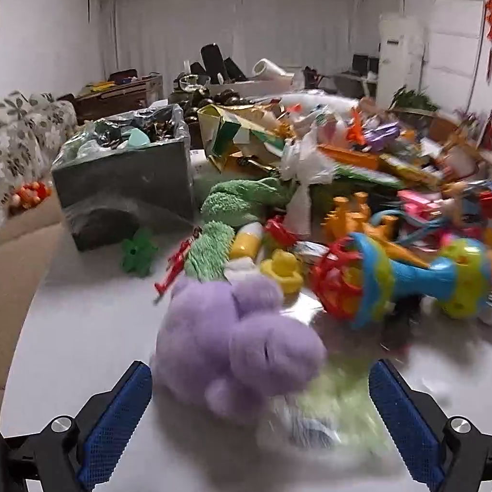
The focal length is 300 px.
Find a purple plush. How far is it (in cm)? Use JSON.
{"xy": [226, 350], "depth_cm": 12.5}
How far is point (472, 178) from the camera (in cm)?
39.5
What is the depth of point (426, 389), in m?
0.171
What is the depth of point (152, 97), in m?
2.638
